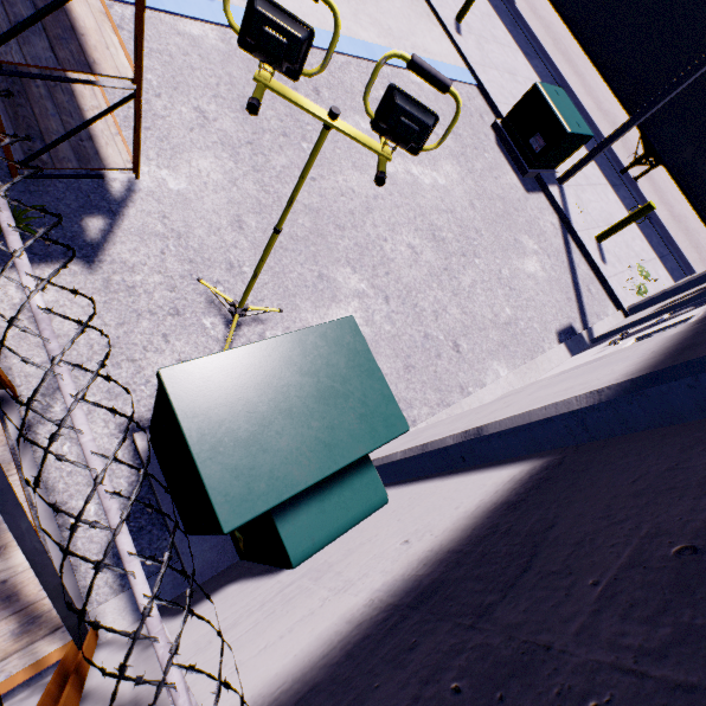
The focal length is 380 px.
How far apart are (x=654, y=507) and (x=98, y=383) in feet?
11.8

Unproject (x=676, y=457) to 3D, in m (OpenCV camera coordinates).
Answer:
(1.04, 0.34, 1.22)

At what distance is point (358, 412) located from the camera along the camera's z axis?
2.36 metres

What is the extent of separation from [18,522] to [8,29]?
3.48 m

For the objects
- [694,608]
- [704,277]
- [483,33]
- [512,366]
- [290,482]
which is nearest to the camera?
[694,608]

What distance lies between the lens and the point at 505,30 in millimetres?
12040

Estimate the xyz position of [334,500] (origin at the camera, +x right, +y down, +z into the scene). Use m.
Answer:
(-0.11, 0.88, 2.23)

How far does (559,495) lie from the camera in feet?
4.46

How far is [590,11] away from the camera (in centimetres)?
1145

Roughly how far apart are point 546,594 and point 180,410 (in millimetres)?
1669

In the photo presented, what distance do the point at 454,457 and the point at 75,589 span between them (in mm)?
2689

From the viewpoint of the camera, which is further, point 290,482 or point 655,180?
point 655,180

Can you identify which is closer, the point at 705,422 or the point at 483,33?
the point at 705,422

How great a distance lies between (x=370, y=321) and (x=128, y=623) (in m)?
3.67

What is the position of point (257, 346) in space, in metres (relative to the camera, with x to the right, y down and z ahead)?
(-0.56, -0.04, 2.21)

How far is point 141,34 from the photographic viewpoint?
2.90 metres

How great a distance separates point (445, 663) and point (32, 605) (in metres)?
2.78

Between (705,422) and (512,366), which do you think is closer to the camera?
(705,422)

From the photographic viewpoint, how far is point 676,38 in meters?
10.3

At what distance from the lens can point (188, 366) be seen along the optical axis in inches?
77.8

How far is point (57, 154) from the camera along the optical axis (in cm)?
363

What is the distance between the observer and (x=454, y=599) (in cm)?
104

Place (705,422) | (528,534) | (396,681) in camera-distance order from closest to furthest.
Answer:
(396,681) < (528,534) < (705,422)
